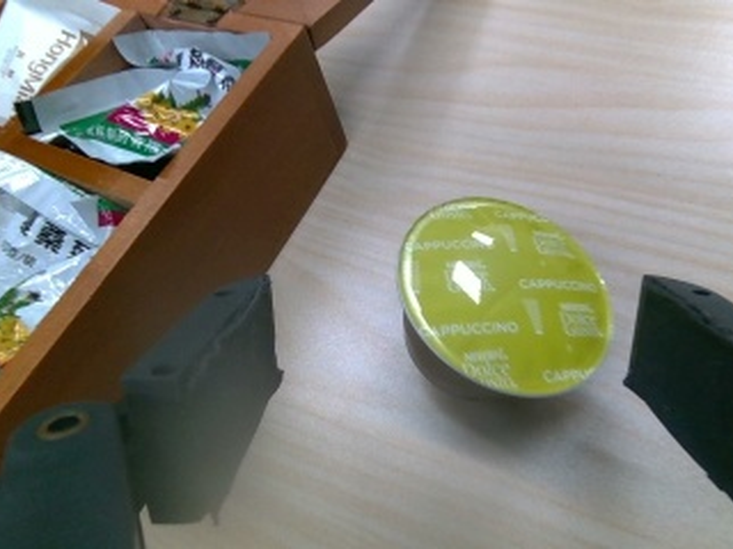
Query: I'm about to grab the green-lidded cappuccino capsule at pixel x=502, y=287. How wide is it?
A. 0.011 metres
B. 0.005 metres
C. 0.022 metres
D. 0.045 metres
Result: D.
